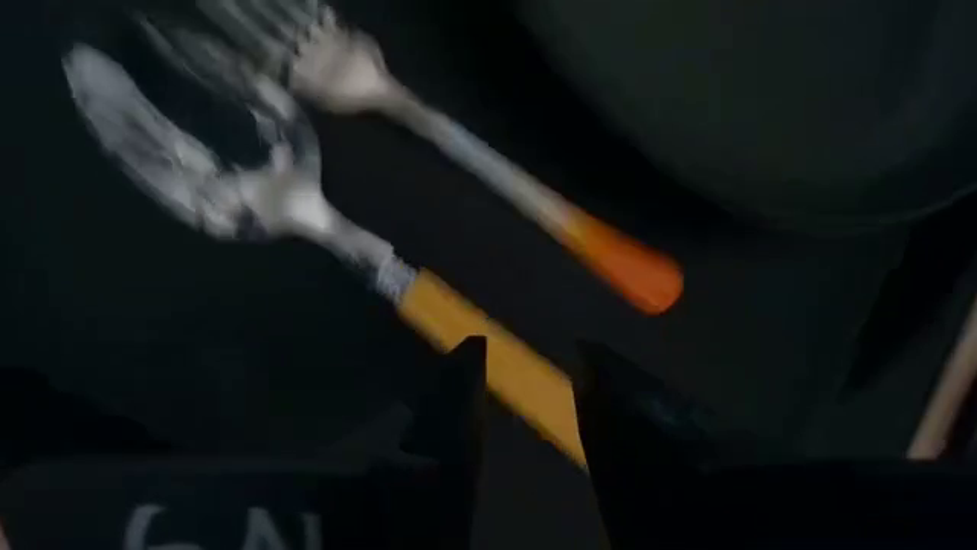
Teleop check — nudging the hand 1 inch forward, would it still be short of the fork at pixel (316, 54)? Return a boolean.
true
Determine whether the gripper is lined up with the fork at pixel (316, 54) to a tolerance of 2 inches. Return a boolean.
false
